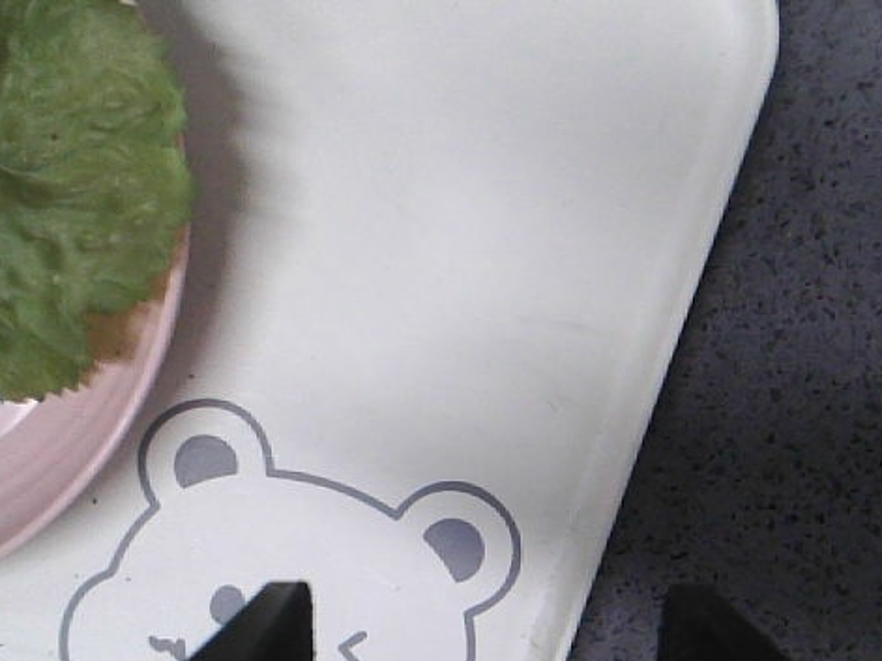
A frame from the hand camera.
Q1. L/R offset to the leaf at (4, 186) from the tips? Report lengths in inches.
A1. left: 4.6

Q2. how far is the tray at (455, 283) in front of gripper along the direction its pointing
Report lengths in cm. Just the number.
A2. 14.0

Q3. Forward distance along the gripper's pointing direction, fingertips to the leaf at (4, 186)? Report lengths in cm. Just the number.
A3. 13.4

